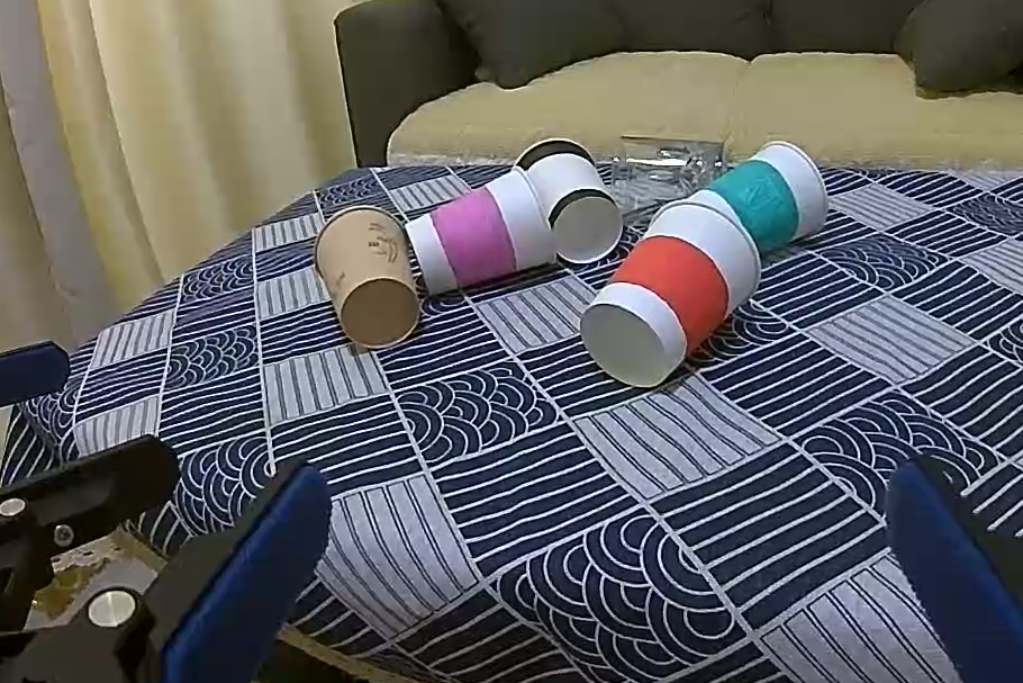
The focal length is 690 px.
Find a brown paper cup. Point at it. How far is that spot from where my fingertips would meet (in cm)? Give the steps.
Where the fingertips would meet: pixel (610, 464), depth: about 12.9 cm
Brown paper cup: pixel (370, 272), depth: about 40.1 cm
Ahead = object depth - fingertip depth = 40.1 - 12.9 = 27.2 cm
Right of the fingertips: about -14.3 cm
Down from the fingertips: about -3.7 cm
Straight-line distance = sqrt(ahead^2 + right^2 + down^2) = sqrt(27.2^2 + (-14.3)^2 + (-3.7)^2) = 31.0 cm
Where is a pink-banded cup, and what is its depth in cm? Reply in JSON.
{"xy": [482, 235], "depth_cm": 45.7}
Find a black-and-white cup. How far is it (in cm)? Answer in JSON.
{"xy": [578, 196], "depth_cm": 47.9}
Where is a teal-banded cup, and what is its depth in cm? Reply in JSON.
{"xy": [769, 196], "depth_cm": 45.1}
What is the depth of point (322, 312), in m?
0.473
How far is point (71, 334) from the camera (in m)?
0.745
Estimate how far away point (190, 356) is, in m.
0.424
